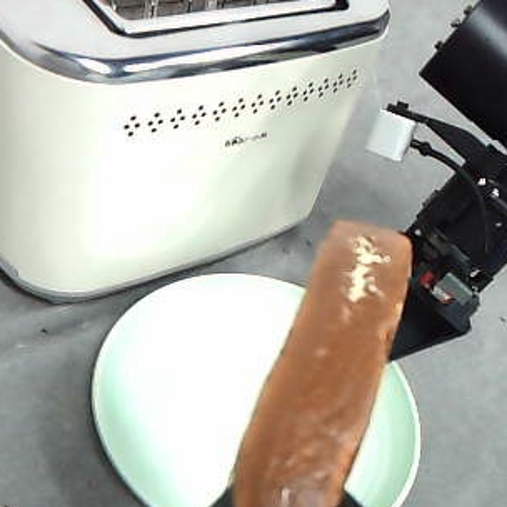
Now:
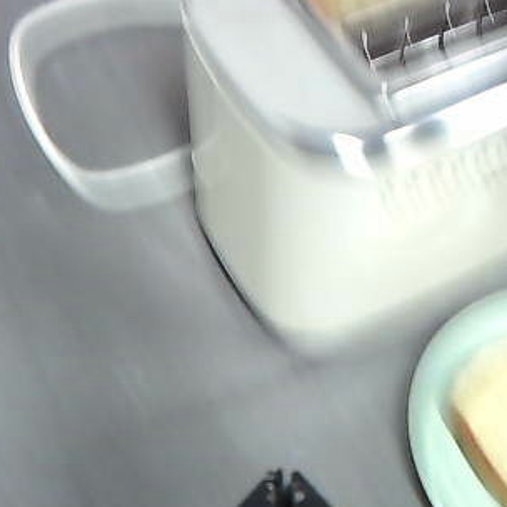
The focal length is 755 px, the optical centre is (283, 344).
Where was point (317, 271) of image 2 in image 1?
[67, 212]
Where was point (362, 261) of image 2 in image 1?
[112, 204]
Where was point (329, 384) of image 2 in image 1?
[79, 348]
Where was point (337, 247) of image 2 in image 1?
[86, 183]
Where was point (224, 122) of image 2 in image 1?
out of view
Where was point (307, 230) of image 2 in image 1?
[56, 163]
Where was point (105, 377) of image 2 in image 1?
out of view
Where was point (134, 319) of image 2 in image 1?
out of view
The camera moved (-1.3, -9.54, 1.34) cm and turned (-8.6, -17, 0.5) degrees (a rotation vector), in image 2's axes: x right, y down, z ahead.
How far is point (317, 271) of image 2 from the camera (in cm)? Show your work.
Match in image 1: (67, 212)
Lens distortion: small
With the camera's turn undone = (67, 212) rotated by (8.6, 17, -0.5) degrees = (292, 99)
Disparity in y = 99 − 271 = -172 px
Pixels from centre = 99 − 344 = -245 px
Depth = (focal length × move down − pixels from centre × move ahead) ÷ disparity = (755 × (-9.54) − (-245) × 1.34) ÷ (-172) = (-7202.7 − (-328.3)) ÷ (-172) = -6874.4 ÷ (-172) = 40.0 cm
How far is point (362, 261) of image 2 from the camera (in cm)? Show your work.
Match in image 1: (112, 204)
Lens distortion: small
With the camera's turn undone = (112, 204) rotated by (8.6, 17, -0.5) degrees = (335, 87)
Disparity in y = 87 − 261 = -174 px
Pixels from centre = 87 − 344 = -257 px
Depth = (focal length × move down − pixels from centre × move ahead) ÷ disparity = (755 × (-9.54) − (-257) × 1.34) ÷ (-174) = (-7202.7 − (-344.38)) ÷ (-174) = -6858.32 ÷ (-174) = 39.4 cm
